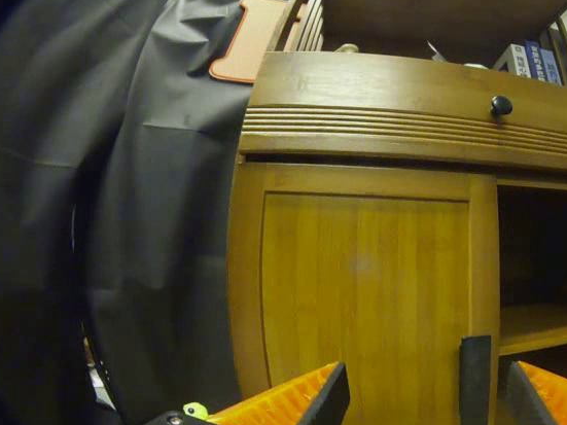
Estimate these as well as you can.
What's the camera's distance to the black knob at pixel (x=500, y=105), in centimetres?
Maybe 26.8 centimetres.
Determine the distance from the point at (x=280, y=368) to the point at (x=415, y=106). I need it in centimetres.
They're about 31.6 centimetres apart.
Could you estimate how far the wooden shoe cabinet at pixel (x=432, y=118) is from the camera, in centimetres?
Looks like 28.8 centimetres.
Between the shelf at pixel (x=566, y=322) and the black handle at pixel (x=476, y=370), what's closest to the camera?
The black handle, I think.
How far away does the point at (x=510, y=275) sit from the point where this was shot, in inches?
It's about 20.8 inches away.
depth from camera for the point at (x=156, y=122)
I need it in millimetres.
About 698 millimetres from the camera.
